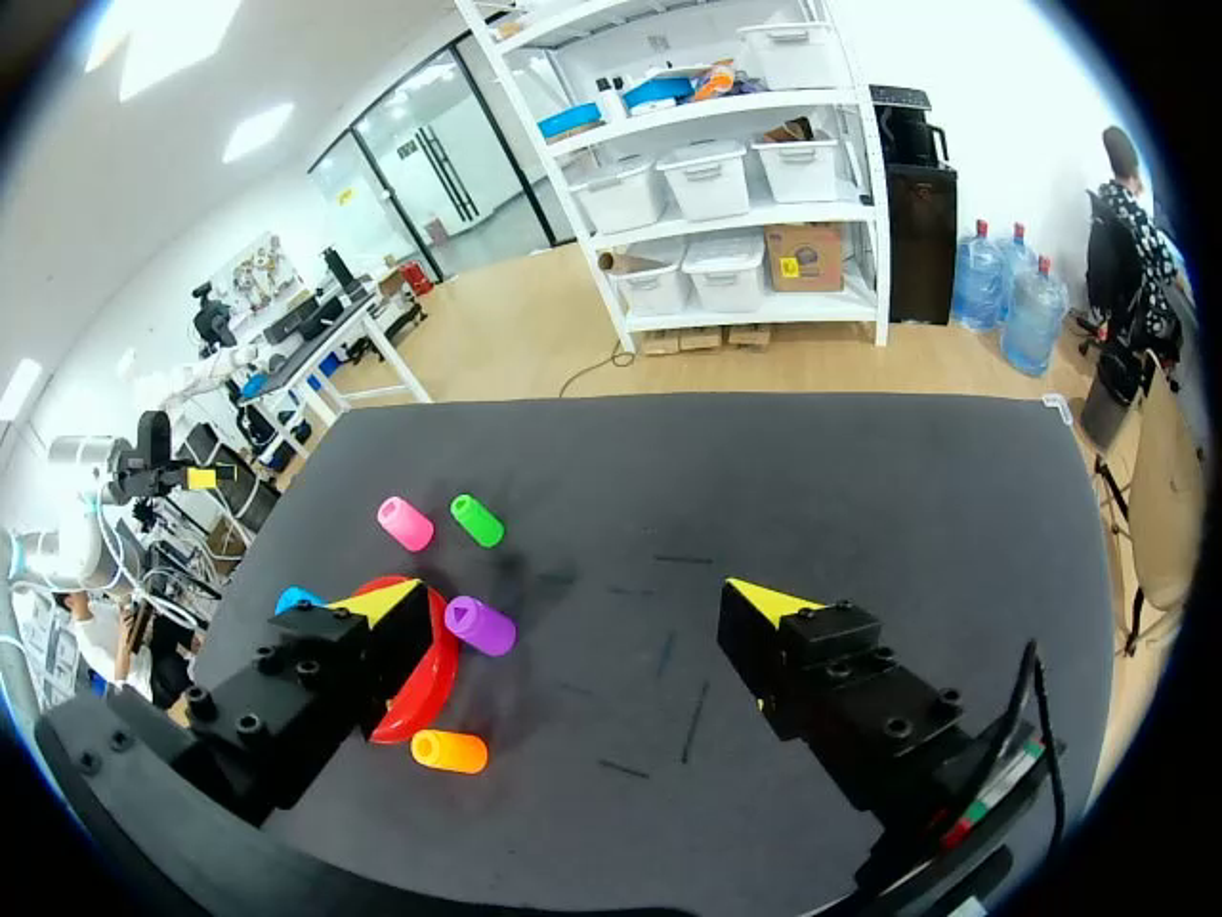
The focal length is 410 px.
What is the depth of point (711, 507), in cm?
31.2
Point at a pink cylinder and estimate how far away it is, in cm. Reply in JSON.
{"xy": [405, 524], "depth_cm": 38.2}
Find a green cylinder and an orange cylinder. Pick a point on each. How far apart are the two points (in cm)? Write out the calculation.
Green cylinder: pixel (468, 511), depth ≈ 34.3 cm
Orange cylinder: pixel (461, 753), depth ≈ 21.1 cm
Gap in the image plane ≈ 15.8 cm
Depth gap = 34.3 - 21.1 = 13.2 cm
Straight-line distance = √(gap in the image plane² + depth gap²) = √(15.8² + 13.2²) = 20.6 cm
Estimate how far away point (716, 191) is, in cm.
104.7
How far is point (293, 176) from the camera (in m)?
3.026
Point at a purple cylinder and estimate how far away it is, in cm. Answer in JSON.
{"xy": [472, 621], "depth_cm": 25.9}
